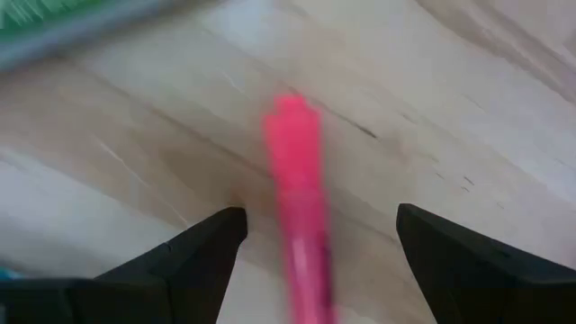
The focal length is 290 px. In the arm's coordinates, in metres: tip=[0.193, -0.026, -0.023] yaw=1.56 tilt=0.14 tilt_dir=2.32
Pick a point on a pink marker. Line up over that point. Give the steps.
Pink marker: pixel (297, 207)
Where the gripper would land: (316, 213)
Error right in the image ~ -0.009 m
Error up in the image ~ 0.008 m
Image right, in the arm's axes = (cos(yaw), sin(yaw)) = (cos(1.56), sin(1.56)) = (0.011, 1.000)
Image up, in the arm's axes = (-sin(yaw), cos(yaw)) = (-1.000, 0.011)
Move = error right * image right + error up * image up = -0.009 * (0.011, 1.000) + 0.008 * (-1.000, 0.011) = (-0.008, -0.009) m
Target = tip + move = (0.193, -0.026) + (-0.008, -0.009) = (0.185, -0.035) m
Distance to move = sqrt((-0.008)**2 + (-0.009)**2) = 0.012 m
Lined up to begin with (within 0.02 m)? 0.012 < 0.02, so yes
